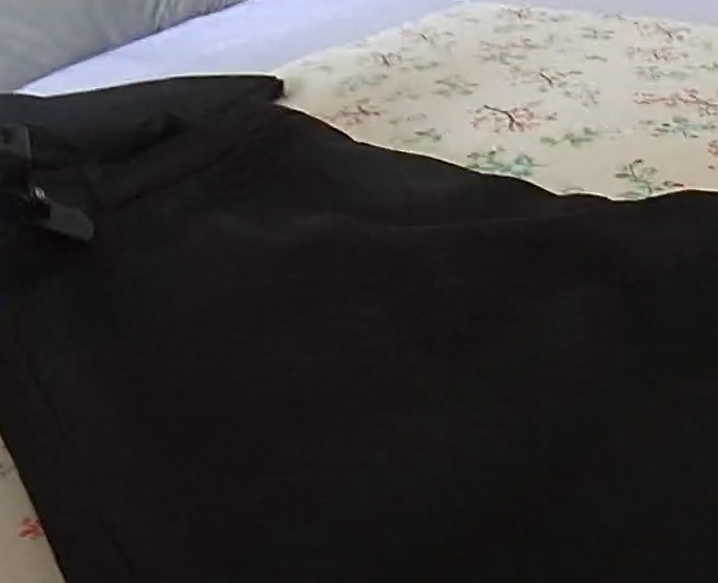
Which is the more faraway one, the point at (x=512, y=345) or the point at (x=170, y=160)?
point at (x=170, y=160)
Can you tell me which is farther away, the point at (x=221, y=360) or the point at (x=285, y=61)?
point at (x=285, y=61)
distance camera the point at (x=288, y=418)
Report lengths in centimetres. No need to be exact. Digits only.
22
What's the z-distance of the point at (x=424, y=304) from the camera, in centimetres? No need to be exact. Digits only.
25
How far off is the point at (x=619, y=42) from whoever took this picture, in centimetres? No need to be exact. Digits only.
56
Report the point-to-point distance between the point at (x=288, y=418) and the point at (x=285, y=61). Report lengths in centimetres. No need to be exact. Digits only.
52
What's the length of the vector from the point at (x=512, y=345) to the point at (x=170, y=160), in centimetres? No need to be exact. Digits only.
23
